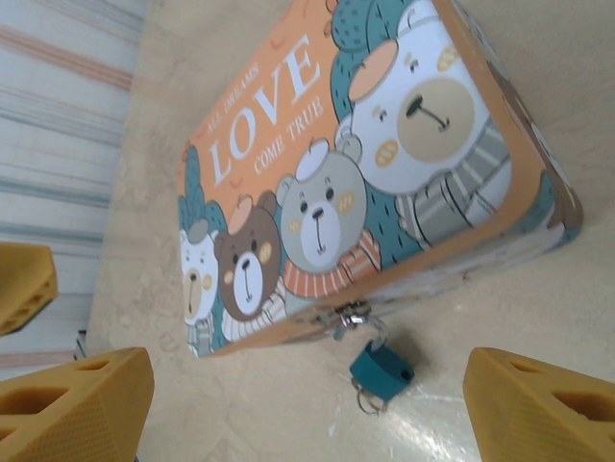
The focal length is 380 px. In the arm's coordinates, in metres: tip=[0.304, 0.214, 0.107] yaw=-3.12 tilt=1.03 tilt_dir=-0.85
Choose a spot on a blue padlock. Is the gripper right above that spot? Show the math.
Blue padlock: pixel (383, 370)
Where the gripper would land: (479, 349)
Gap right in the image ~ -0.035 m
Gap up in the image ~ -0.009 m
Image right, in the arm's axes = (cos(yaw), sin(yaw)) = (cos(-3.12), sin(-3.12)) = (-1.000, -0.022)
Image up, in the arm's axes = (-sin(yaw), cos(yaw)) = (0.022, -1.000)
Move = gap right * image right + gap up * image up = -0.035 * (-1.000, -0.022) + (-0.009) * (0.022, -1.000) = (0.035, 0.010) m
Goal = tip + move = (0.304, 0.214) + (0.035, 0.010) = (0.339, 0.224) m
Length of the move = sqrt(0.035**2 + 0.010**2) = 0.036 m
Lined up (within 0.02 m)? 0.036 >= 0.02, so no
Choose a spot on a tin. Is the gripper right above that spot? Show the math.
Tin: pixel (317, 173)
Where the gripper would land: (479, 349)
Gap right in the image ~ -0.019 m
Gap up in the image ~ 0.062 m
Image right, in the arm's axes = (cos(yaw), sin(yaw)) = (cos(-3.12), sin(-3.12)) = (-1.000, -0.022)
Image up, in the arm's axes = (-sin(yaw), cos(yaw)) = (0.022, -1.000)
Move = gap right * image right + gap up * image up = -0.019 * (-1.000, -0.022) + 0.062 * (0.022, -1.000) = (0.020, -0.062) m
Goal = tip + move = (0.304, 0.214) + (0.020, -0.062) = (0.324, 0.152) m
Length of the move = sqrt(0.020**2 + (-0.062)**2) = 0.065 m
Lined up (within 0.02 m)? 0.065 >= 0.02, so no
